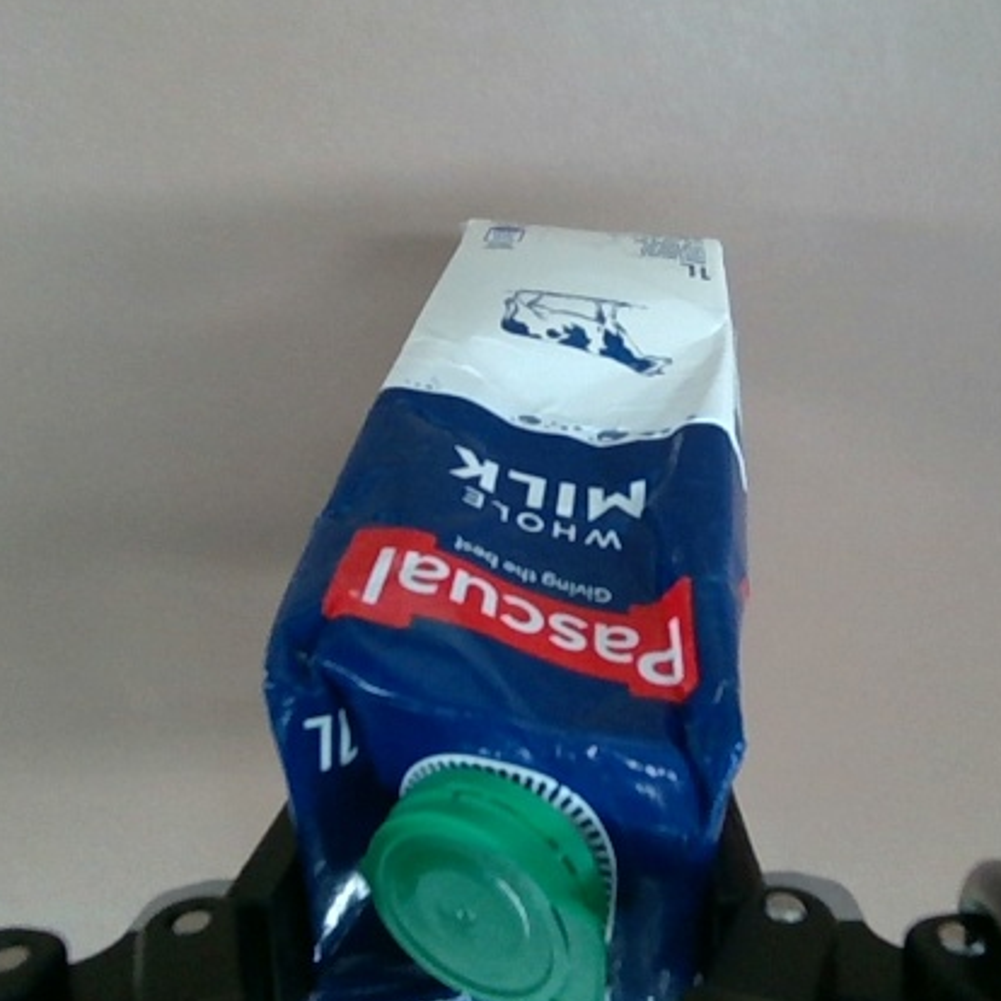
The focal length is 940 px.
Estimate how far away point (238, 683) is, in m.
0.48
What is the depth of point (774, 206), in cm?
38.9
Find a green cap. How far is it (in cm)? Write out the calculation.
Pixel: (494, 890)
Opposite edges: (381, 826), (607, 951)
Apparent size = sqrt((607 - 381)**2 + (951 - 826)**2) = 258 px
Actual size ~ 3.1 cm
Depth = focal length * actual size / apparent size = 940 * 3.1 / 258 = 11.3 cm
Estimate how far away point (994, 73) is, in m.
0.37
